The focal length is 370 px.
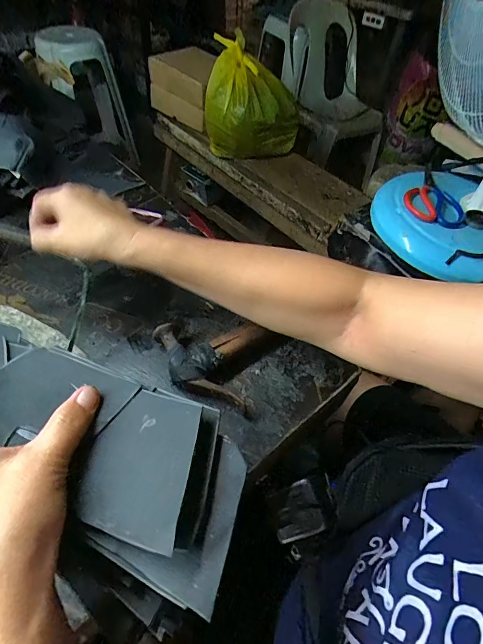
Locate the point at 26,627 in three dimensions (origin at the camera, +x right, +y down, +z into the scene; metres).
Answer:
(-0.088, 0.125, 0.150)

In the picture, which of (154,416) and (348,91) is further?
(348,91)

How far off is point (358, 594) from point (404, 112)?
1.985 m

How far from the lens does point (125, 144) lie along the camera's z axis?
2096 mm

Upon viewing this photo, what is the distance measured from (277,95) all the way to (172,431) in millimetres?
1205

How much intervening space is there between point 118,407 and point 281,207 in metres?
0.948

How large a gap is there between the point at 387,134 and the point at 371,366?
5.654ft

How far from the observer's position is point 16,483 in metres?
0.179

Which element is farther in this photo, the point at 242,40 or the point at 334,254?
the point at 242,40

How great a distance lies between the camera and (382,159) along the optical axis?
5.735ft

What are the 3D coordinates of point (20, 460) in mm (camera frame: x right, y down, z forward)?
(-114, 71, 189)

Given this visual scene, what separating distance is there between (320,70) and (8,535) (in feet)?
8.078

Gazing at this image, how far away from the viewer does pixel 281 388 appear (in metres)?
0.370

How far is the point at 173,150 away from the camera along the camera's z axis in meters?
1.395

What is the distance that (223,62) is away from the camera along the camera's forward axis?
998mm

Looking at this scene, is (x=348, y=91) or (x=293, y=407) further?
(x=348, y=91)

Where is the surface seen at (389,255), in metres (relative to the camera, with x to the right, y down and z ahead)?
(0.261, -0.117, 0.646)

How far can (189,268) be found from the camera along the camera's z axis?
1.120 feet

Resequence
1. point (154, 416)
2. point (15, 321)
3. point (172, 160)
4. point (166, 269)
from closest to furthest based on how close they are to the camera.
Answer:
point (154, 416) → point (166, 269) → point (15, 321) → point (172, 160)

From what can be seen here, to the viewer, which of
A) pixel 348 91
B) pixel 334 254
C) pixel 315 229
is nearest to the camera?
pixel 334 254

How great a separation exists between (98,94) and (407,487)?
226.8 cm

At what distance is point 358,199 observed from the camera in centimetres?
106.0

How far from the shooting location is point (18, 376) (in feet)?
0.811
